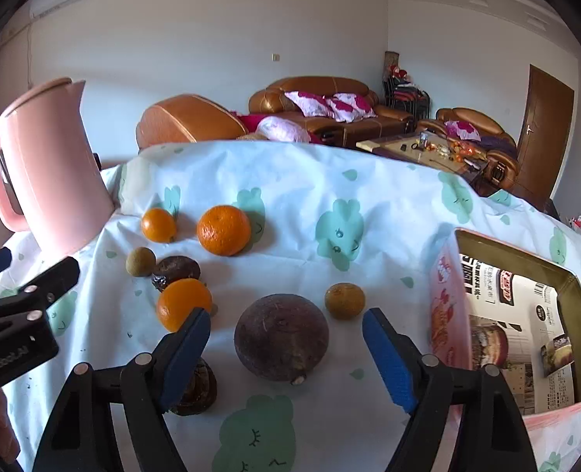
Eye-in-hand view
Depth reading at point (449, 261)?

Around 15 centimetres

Need to know how much deeper point (429, 102) is than point (310, 378).

Around 301 centimetres

Please tell me the depth of point (397, 60) as seen from the camera.

Around 314 centimetres

From the camera, how far is point (468, 153)?

Around 146 centimetres

